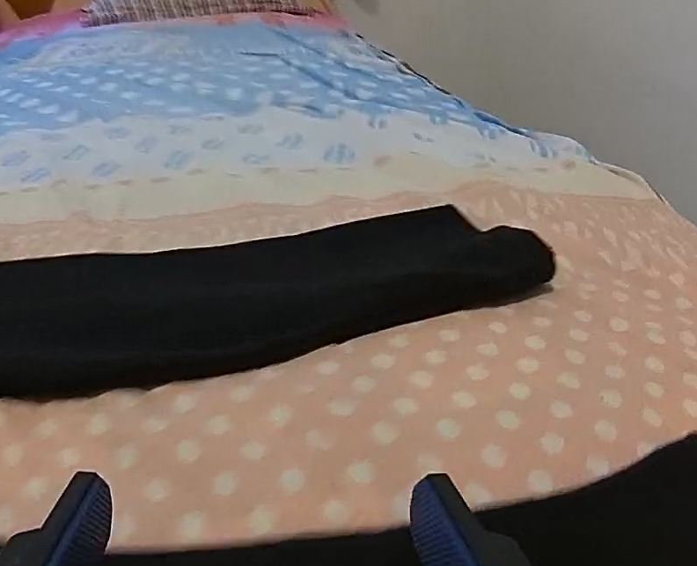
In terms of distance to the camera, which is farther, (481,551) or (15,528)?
(15,528)

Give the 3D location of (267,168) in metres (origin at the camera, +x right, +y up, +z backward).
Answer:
(-0.067, 0.098, -0.452)

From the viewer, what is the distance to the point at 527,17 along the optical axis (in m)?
1.608

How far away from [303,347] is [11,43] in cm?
128.3

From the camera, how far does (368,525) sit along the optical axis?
160 millimetres

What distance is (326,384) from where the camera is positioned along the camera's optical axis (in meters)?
0.215

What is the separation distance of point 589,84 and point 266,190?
1.374m

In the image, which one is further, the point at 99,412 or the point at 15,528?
the point at 99,412

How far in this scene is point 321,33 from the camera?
110.2 centimetres

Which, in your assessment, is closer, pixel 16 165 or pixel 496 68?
pixel 16 165

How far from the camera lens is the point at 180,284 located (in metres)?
0.279

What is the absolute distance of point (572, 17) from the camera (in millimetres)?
1401

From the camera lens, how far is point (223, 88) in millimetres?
674

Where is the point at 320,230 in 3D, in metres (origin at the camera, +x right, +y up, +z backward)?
(-0.017, 0.033, -0.340)

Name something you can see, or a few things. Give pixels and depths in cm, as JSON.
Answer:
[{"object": "bedspread", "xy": [561, 402], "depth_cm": 20.5}]

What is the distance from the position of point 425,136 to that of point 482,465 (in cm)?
40.1

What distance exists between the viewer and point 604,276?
0.993ft

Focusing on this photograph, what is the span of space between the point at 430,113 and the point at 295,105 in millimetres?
159
